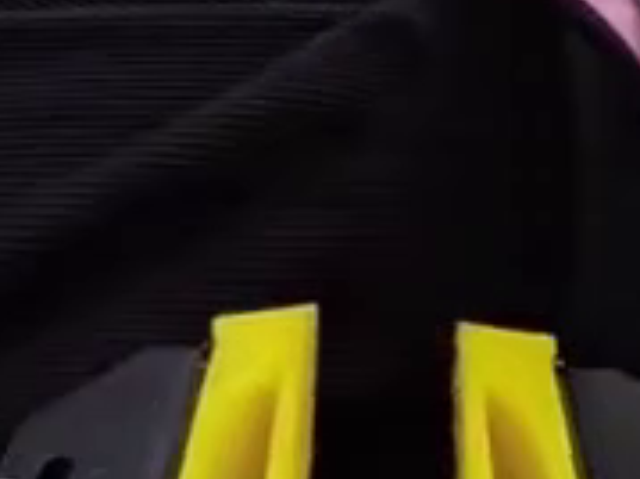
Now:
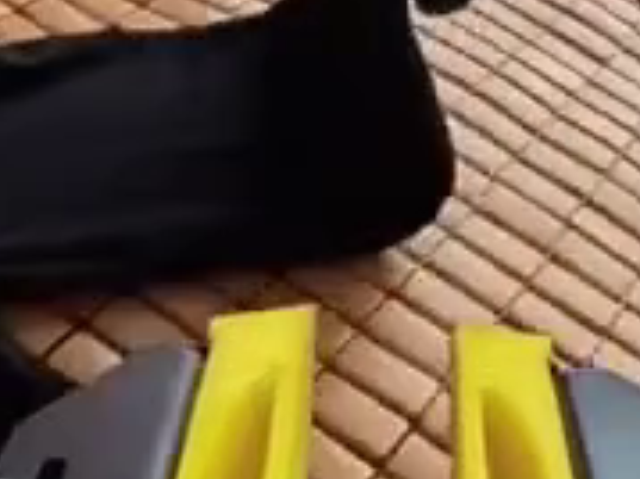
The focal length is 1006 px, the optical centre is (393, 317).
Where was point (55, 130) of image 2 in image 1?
out of view
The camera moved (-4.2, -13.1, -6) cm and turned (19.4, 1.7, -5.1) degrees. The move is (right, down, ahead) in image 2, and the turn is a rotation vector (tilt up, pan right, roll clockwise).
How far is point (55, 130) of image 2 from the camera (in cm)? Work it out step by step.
In image 1: out of view, so can't triangulate
Depth by eye: about 39.4 cm
